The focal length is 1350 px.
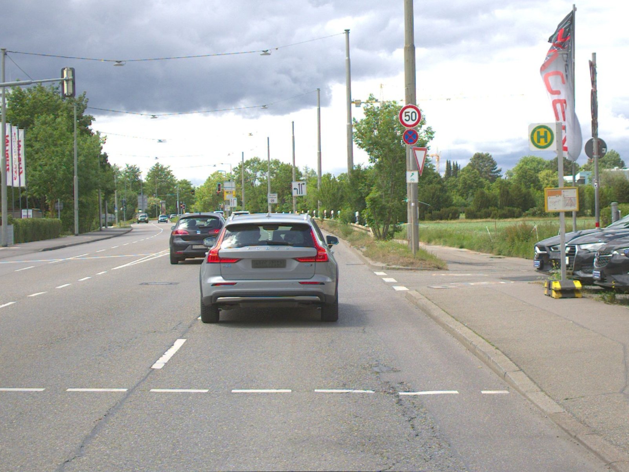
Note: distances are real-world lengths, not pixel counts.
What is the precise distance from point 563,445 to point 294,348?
666 centimetres

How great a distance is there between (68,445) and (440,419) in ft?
9.67

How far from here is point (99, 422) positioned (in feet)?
33.0

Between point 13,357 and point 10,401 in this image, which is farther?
point 13,357

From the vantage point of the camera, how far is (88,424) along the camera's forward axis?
9757 millimetres

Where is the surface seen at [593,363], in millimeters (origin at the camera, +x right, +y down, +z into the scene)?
(2563, 1162, 12421)

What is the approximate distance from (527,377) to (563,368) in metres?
0.36

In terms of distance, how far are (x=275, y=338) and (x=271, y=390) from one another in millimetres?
4744

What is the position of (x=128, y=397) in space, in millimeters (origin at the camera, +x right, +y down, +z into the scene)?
(-1556, 1338, 11251)

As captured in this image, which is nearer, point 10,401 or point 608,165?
point 10,401

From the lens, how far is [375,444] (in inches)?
356

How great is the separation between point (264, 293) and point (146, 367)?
359cm

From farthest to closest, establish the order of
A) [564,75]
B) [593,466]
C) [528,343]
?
[564,75] > [528,343] > [593,466]

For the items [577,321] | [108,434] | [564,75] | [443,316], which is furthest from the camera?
[564,75]

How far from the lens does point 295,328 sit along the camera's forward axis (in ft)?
58.9

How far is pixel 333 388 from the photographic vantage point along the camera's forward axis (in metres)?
12.0

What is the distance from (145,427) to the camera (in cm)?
964

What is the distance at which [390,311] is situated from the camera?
68.2 ft

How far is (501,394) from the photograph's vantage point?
11488 mm

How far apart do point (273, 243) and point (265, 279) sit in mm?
475

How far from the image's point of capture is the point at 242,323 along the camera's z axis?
18802mm

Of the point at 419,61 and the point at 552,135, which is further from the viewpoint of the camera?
the point at 419,61

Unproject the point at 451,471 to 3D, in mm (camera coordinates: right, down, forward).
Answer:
(822, 1406, 8123)
